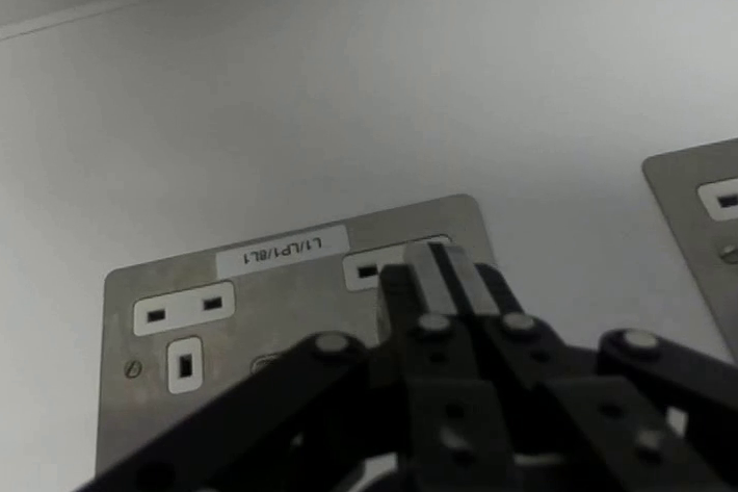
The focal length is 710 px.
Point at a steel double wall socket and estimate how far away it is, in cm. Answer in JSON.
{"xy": [291, 295], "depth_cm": 25.6}
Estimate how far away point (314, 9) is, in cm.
33.6
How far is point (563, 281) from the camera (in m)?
0.237
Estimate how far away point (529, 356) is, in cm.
11.8
